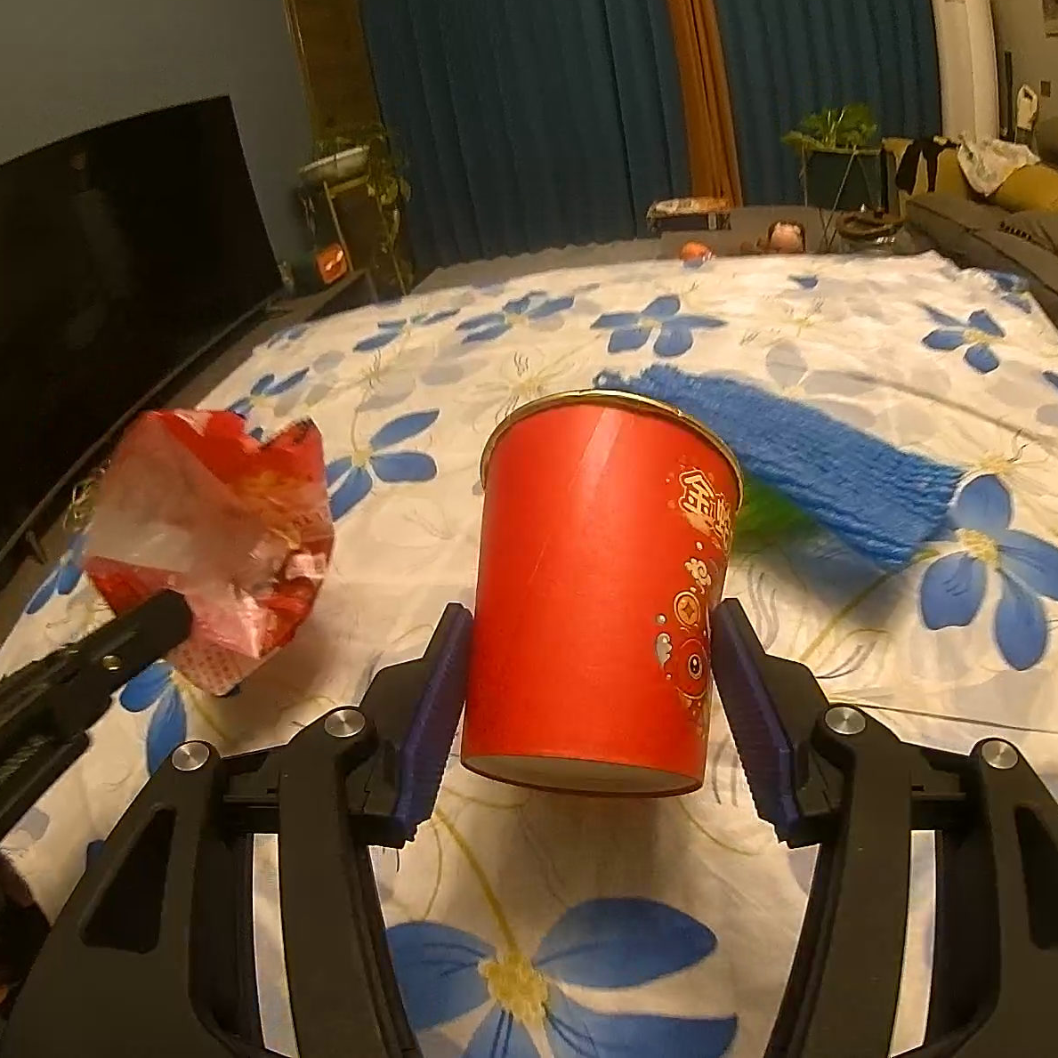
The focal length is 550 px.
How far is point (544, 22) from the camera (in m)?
2.24
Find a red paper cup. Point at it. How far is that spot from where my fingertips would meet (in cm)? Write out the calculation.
Where the fingertips would meet: at (595, 634), depth ≈ 12.9 cm
Red paper cup: at (611, 501), depth ≈ 11.6 cm
Ahead = object depth − fingertip depth = 11.6 − 12.9 = -1.3 cm
Right of the fingertips ≈ 0.3 cm
Down from the fingertips ≈ -3.3 cm
Total distance = √(ahead² + right² + down²) = √((-1.3)² + 0.3² + (-3.3)²) = 3.6 cm
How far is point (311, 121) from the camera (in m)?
1.98
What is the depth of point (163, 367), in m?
1.24
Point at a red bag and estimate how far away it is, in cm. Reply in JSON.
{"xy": [211, 513], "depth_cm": 15.4}
